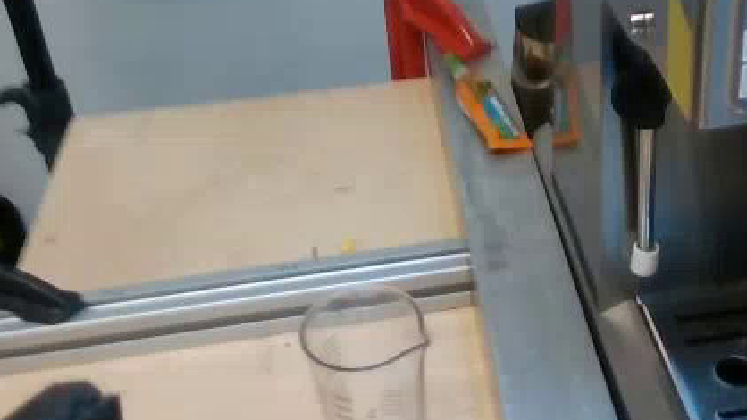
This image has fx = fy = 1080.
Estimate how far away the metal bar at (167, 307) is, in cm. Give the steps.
Real size: about 3.6 cm
Edge pixels: (164, 285), (173, 347)
Size in the image = sqrt((173 - 164)^2 + (347 - 285)^2) = 63 px
Distance = focal length * real size / size in the image = 1080 * 3.6 / 63 = 61.7 cm
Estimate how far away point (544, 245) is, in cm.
58.9
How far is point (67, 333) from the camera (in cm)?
60.6
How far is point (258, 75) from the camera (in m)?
1.420
